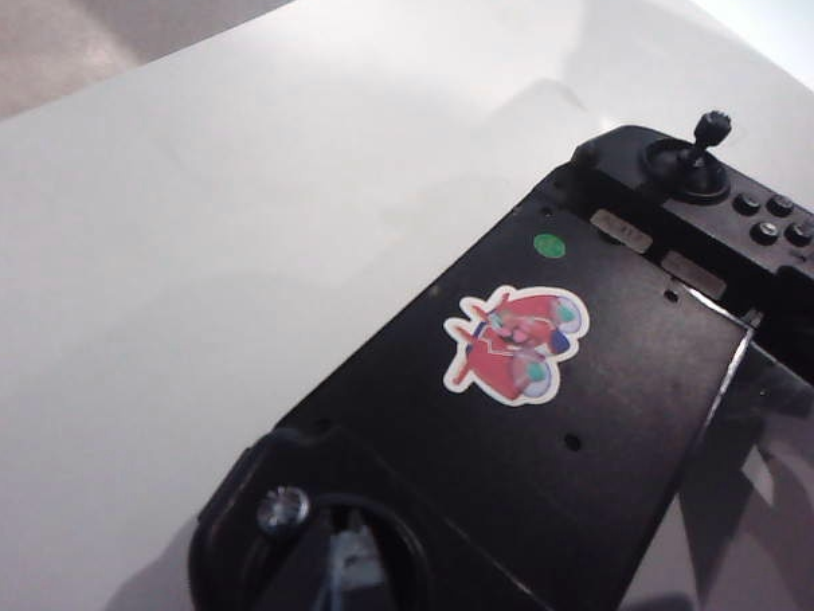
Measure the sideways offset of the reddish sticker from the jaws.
right by 1.6 inches
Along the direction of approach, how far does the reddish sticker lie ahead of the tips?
2.8 inches
